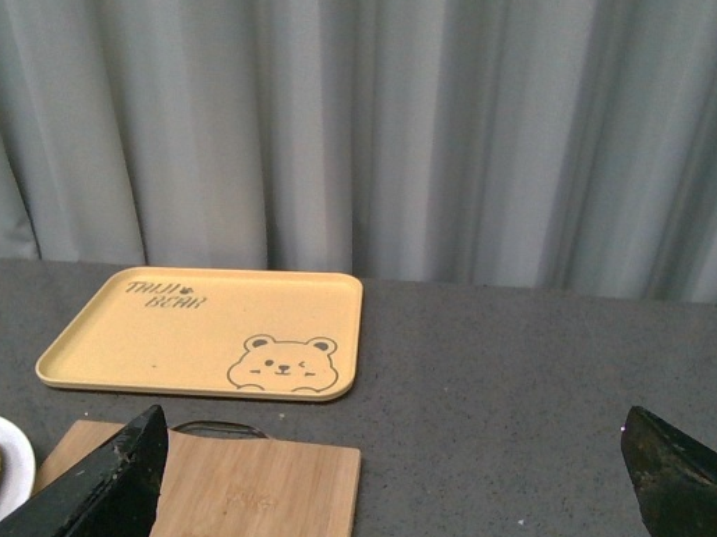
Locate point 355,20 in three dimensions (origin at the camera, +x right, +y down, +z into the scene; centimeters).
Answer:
(-0.4, -26.7, 60.8)

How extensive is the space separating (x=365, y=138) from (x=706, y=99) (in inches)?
14.36

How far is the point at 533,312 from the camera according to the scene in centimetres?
65.4

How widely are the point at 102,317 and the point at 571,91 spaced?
22.60 inches

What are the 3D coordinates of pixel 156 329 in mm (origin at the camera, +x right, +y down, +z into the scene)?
(-224, 67, 604)

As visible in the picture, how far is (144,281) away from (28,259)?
19.5 centimetres

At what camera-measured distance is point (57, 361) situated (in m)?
0.547

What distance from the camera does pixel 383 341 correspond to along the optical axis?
1.943ft

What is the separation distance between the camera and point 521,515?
39.8 centimetres

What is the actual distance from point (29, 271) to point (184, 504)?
491 millimetres

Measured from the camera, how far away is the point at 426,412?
0.494m

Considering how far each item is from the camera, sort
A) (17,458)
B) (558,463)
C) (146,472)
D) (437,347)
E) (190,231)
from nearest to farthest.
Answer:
1. (146,472)
2. (17,458)
3. (558,463)
4. (437,347)
5. (190,231)

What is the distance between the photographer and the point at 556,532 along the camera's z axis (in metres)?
0.386

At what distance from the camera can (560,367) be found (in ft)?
1.829

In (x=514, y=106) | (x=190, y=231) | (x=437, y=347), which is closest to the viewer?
(x=437, y=347)

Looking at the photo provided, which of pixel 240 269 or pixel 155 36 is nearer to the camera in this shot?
pixel 155 36

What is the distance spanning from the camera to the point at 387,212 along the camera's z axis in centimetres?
70.4

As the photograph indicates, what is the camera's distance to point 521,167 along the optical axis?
2.152 feet

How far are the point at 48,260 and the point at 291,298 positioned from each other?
1.213ft

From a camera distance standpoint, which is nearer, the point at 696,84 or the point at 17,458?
the point at 17,458

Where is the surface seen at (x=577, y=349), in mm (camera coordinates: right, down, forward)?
(229, 86, 587)

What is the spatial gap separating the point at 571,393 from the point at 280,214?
39.8 centimetres
